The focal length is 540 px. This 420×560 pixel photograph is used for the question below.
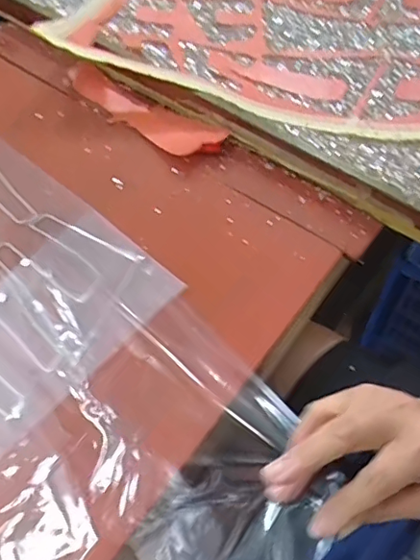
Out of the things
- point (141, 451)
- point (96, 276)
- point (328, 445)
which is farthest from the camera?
point (96, 276)

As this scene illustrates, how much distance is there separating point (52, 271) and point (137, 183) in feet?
0.470

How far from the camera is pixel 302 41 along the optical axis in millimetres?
720

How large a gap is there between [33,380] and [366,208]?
0.379 meters

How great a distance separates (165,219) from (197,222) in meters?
0.036

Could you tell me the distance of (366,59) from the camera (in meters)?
0.696

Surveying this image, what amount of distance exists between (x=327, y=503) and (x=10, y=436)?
1.010ft

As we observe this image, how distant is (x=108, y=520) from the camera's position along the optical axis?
1.411 feet

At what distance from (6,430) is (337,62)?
0.575m

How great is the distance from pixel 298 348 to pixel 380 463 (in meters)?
0.379

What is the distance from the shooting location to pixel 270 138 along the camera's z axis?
615 mm

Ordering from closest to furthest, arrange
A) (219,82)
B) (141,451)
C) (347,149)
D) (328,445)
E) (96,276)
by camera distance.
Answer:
(328,445)
(141,451)
(96,276)
(347,149)
(219,82)

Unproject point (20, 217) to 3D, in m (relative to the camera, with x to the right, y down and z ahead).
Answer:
(-0.203, -0.067, 0.602)

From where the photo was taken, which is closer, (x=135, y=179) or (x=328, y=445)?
(x=328, y=445)

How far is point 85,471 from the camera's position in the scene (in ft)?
1.486

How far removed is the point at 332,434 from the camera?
0.285 metres

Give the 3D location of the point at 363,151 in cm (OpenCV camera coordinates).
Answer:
(17.9, -14.9, 62.0)

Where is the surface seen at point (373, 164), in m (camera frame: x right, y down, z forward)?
(0.187, -0.132, 0.609)

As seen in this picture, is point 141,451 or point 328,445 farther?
point 141,451

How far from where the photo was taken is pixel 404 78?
2.231 feet

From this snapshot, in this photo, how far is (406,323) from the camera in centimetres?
100.5

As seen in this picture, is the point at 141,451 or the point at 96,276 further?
the point at 96,276

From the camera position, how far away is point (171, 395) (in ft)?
1.405
